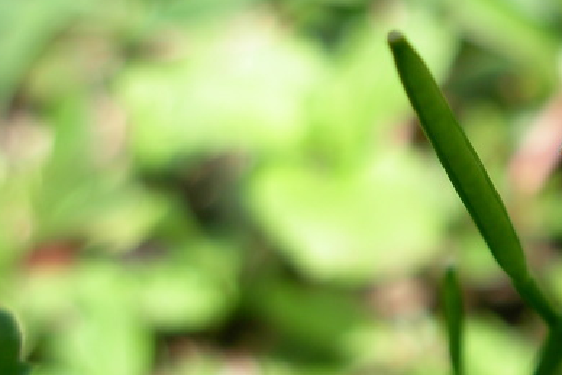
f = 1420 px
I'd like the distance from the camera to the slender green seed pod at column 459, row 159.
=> 9.0cm.
